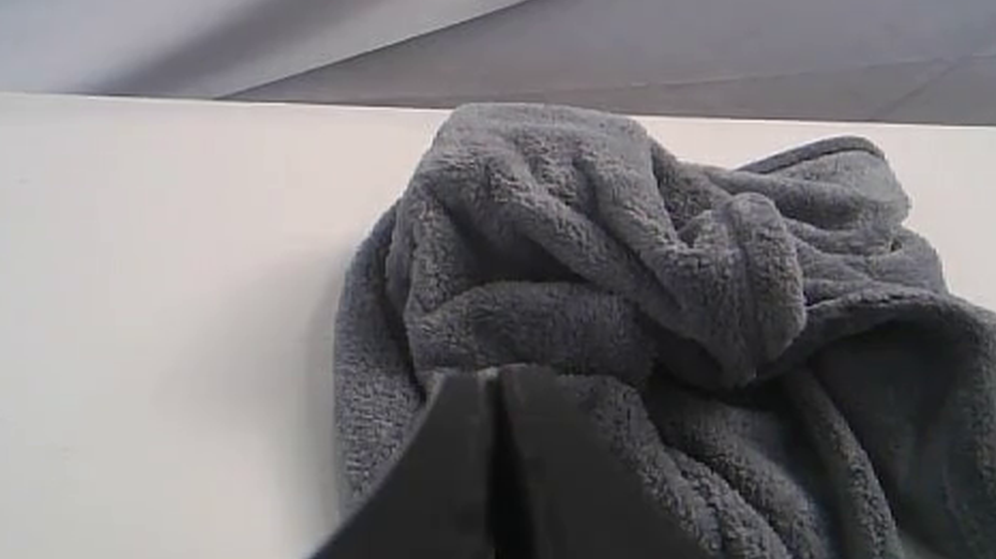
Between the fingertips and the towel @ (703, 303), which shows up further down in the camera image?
The fingertips.
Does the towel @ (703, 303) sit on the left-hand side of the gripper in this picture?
No.
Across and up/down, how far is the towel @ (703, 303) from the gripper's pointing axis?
7.0 cm right and 8.0 cm down.
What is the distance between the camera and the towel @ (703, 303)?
Approx. 35.0 cm.
